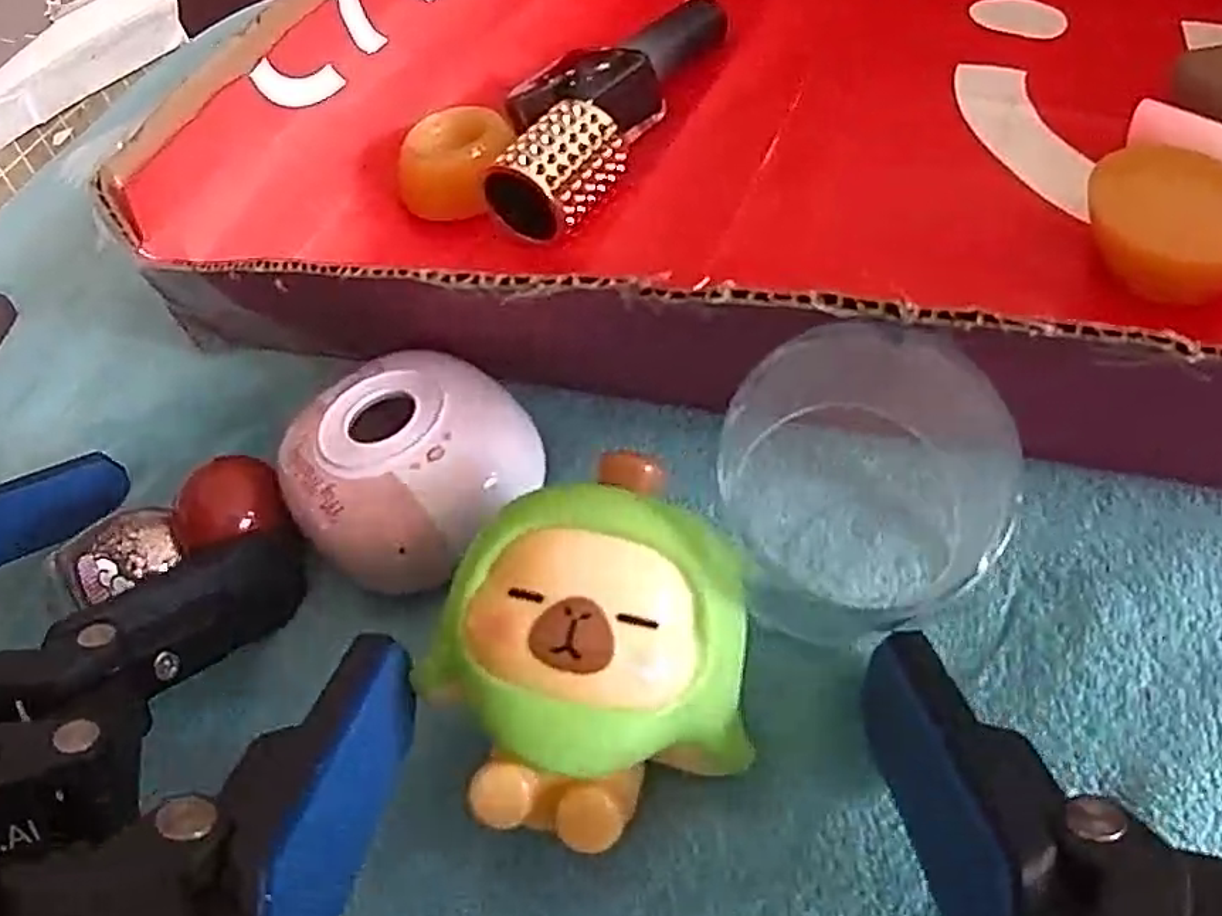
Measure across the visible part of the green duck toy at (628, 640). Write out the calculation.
Actual span ~ 3.7 cm
Edge pixels: (475, 718), (742, 584)
Span in pixels = sqrt((742 - 475)**2 + (718 - 584)**2) = 299 px
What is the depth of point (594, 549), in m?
0.102
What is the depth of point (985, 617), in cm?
12.1
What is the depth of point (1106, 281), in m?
0.153
